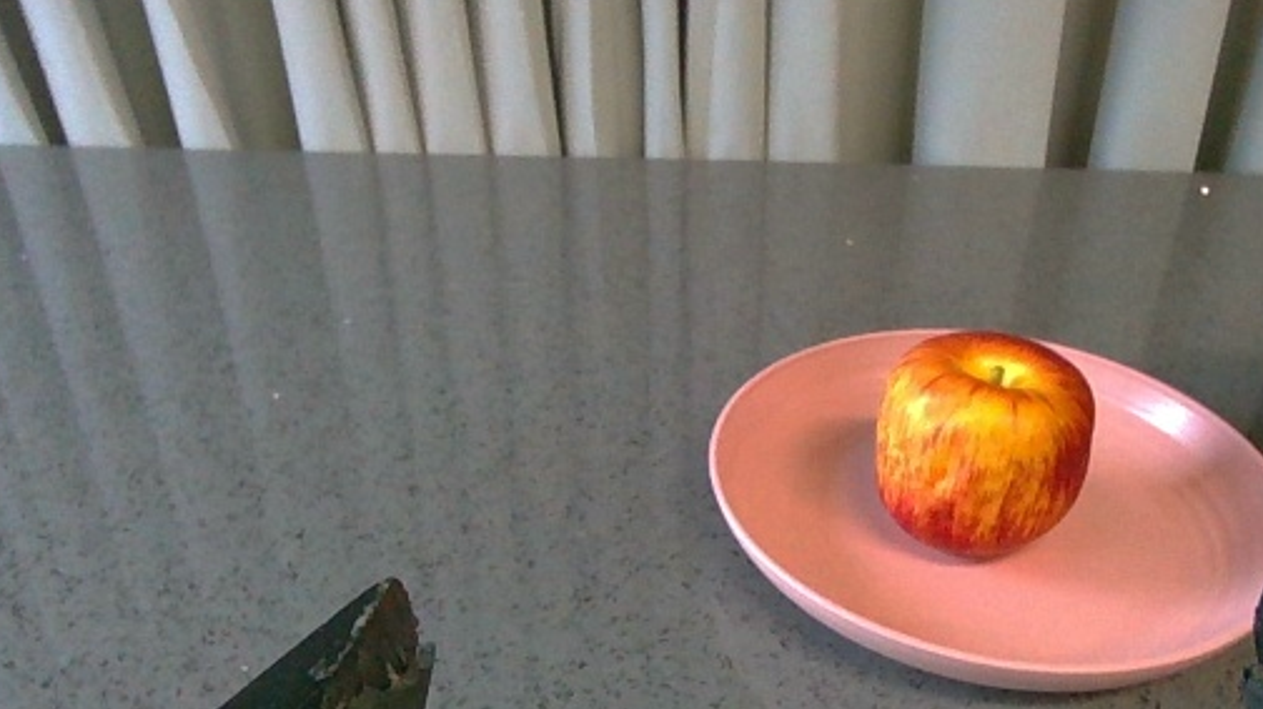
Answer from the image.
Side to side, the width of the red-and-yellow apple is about 7 centimeters.
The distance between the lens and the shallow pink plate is 33 centimeters.
